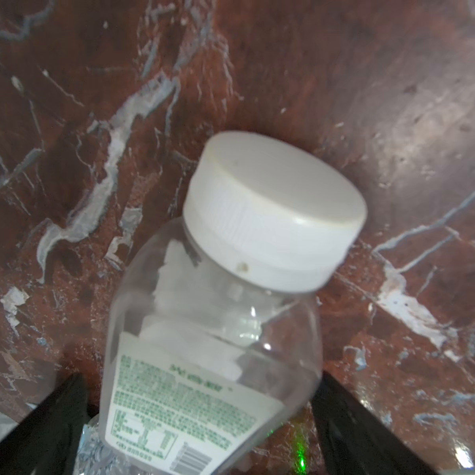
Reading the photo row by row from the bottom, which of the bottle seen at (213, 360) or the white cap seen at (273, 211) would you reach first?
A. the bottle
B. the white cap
A.
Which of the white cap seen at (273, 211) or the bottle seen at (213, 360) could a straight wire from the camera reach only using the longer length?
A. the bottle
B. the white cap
A.
